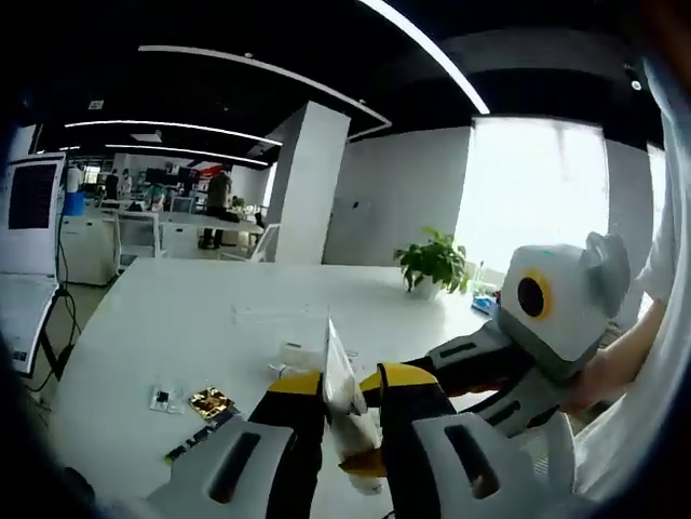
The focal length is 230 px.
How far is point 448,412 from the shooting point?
62 millimetres

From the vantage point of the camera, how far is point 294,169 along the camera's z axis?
2.746 metres

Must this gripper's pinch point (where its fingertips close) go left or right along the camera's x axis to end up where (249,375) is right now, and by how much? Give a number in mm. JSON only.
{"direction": "left", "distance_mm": 190}

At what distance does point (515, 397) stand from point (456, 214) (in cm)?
273.2

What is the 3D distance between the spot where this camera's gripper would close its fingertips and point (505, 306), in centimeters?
10.9

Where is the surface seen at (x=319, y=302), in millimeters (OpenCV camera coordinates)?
(-114, 156, 819)

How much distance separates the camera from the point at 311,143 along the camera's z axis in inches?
108.82

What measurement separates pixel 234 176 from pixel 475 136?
5.431 metres

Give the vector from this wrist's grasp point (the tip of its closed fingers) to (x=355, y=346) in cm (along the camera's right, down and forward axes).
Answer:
(1.7, 17.5, 43.8)

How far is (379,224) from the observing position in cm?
334.6

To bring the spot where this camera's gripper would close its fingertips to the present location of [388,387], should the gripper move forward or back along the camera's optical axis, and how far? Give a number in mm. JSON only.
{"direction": "back", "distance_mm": 38}

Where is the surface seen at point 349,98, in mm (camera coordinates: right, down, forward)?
(-14, -2147, 2524)

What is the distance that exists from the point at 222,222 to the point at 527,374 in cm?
309.5

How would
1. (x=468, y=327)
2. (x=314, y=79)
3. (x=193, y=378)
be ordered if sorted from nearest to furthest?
1. (x=193, y=378)
2. (x=468, y=327)
3. (x=314, y=79)

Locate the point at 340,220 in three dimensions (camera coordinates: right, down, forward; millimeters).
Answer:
(-168, -684, 3947)

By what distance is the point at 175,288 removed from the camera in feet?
2.000

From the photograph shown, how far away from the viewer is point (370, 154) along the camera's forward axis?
358.0 cm

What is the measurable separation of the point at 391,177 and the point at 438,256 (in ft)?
8.240

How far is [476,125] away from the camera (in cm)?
224.9

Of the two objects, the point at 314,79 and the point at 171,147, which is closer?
the point at 314,79

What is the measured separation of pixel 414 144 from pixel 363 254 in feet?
6.088

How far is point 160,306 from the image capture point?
0.474 meters

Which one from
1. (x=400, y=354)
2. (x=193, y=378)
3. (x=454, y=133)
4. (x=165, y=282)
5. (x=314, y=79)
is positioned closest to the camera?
(x=193, y=378)

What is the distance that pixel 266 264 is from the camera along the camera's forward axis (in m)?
1.156

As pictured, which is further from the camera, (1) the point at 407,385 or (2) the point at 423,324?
(2) the point at 423,324

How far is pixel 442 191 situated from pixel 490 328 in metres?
2.830

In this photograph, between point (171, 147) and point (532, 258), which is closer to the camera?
point (532, 258)
